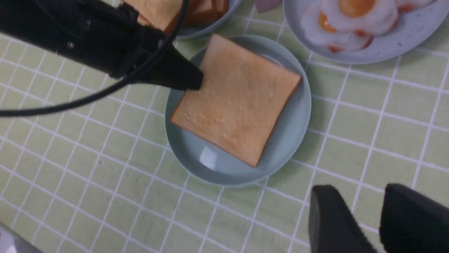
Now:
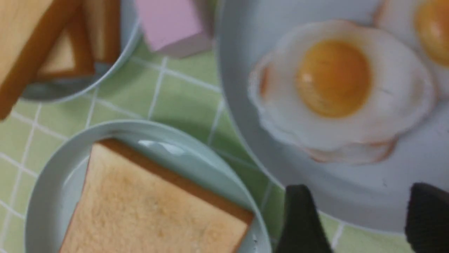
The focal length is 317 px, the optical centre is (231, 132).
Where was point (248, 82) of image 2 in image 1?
[297, 19]
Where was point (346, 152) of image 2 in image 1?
[348, 43]
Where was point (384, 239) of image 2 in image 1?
[370, 87]
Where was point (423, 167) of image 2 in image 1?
[386, 47]
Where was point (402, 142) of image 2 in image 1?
[375, 36]
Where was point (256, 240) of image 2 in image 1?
[300, 95]
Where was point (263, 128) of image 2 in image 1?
[304, 38]
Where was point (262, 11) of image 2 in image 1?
out of view
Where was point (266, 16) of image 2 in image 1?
out of view
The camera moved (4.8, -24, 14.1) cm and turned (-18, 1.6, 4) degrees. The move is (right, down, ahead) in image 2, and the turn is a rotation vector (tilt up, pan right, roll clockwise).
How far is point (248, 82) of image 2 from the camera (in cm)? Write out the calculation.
Match in image 1: (297, 19)
Lens distortion: small
Corrected for the turn = (297, 19) rotated by (18, -1.6, -4) degrees = (286, -116)
Shift in y = -116 - 82 = -198 px
Pixels from centre = -116 - 132 = -248 px
Depth = (focal length · move down - pixels from centre · move ahead) / shift = (317 · (-24) - (-248) · 14.1) / (-198) = (-7608 - (-3496.8)) / (-198) = -4111.2 / (-198) = 20.8 cm
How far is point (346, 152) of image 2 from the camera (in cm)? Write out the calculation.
Match in image 1: (348, 43)
Lens distortion: small
Corrected for the turn = (348, 43) rotated by (18, -1.6, -4) degrees = (345, -87)
Shift in y = -87 - 152 = -239 px
Pixels from centre = -87 - 132 = -219 px
Depth = (focal length · move down - pixels from centre · move ahead) / shift = (317 · (-24) - (-219) · 14.1) / (-239) = (-7608 - (-3087.9)) / (-239) = -4520.1 / (-239) = 18.9 cm
